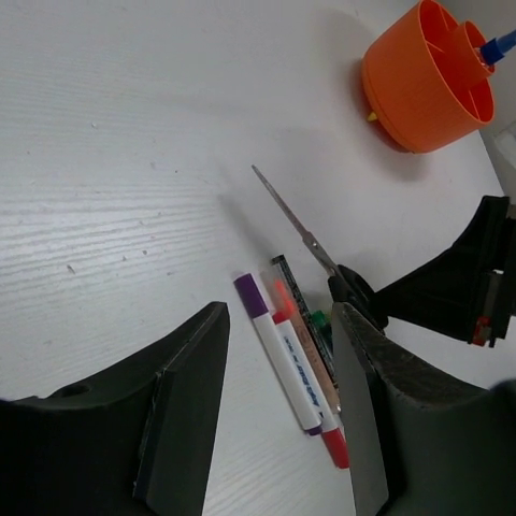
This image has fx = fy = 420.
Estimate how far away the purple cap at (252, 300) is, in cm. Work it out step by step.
Physical span ≈ 3.0 cm
Edges: (241, 276), (260, 315)
Apparent span = √((260 - 241)² + (315 - 276)²) = 43 px
Depth = focal length · physical span / apparent span = 420 · 3.0 / 43 = 29.3 cm
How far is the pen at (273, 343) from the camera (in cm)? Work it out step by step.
Physical span ≈ 12.2 cm
Edges: (241, 276), (317, 434)
Apparent span = √((317 - 241)² + (434 - 276)²) = 175 px
Depth = focal length · physical span / apparent span = 420 · 12.2 / 175 = 29.3 cm
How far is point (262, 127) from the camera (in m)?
0.358
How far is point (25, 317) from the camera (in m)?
0.206
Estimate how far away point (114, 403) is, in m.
0.060
